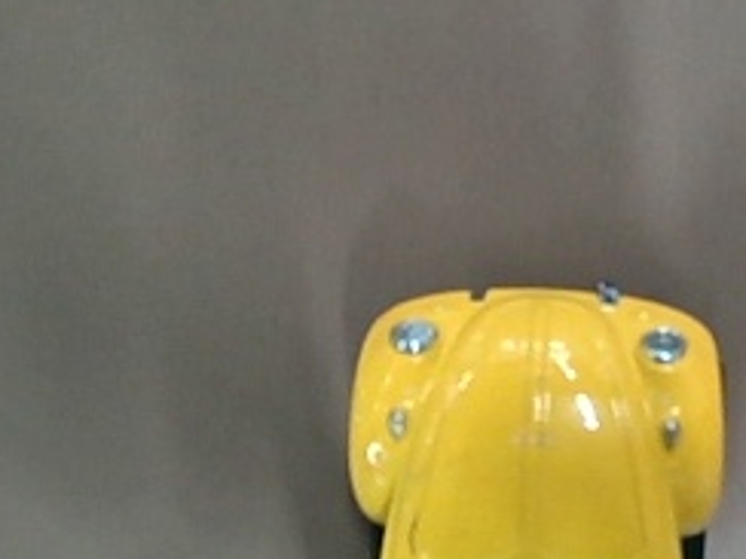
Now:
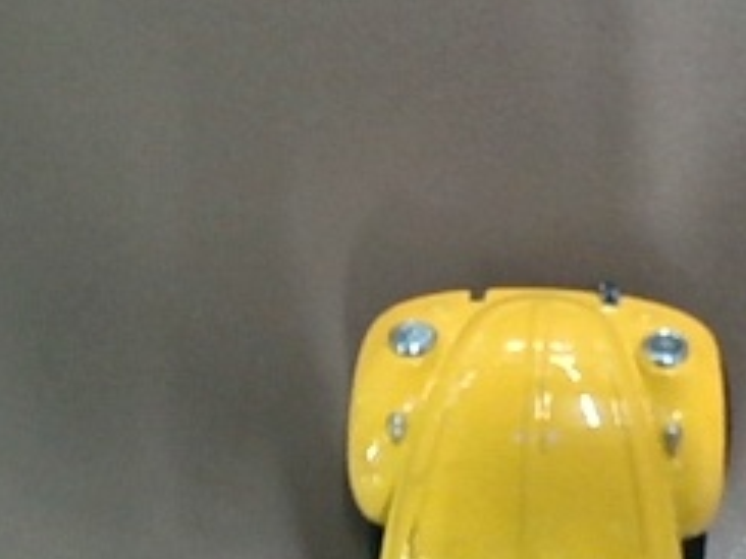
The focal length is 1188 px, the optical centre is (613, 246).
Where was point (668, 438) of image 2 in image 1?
moved
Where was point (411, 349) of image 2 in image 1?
moved
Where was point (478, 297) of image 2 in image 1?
moved
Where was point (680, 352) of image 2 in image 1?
moved
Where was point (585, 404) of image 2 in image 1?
moved
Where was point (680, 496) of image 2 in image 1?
moved
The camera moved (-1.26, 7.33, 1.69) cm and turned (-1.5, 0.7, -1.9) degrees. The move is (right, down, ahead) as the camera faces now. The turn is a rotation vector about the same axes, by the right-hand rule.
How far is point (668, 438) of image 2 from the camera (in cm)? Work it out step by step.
In image 1: it moved, so can't triangulate
Estimated depth: about 14.2 cm
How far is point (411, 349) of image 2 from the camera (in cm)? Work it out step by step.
In image 1: it moved, so can't triangulate
Estimated depth: about 14.2 cm
